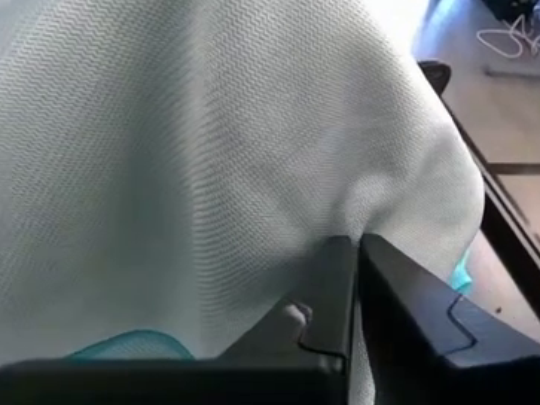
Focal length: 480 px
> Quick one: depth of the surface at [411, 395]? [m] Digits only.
0.070
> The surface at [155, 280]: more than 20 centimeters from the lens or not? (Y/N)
N
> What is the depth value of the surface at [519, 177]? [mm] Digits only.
1944
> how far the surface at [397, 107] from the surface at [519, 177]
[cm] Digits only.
210.6
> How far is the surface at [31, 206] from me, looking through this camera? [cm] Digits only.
10.3
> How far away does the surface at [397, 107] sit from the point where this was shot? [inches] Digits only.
4.2
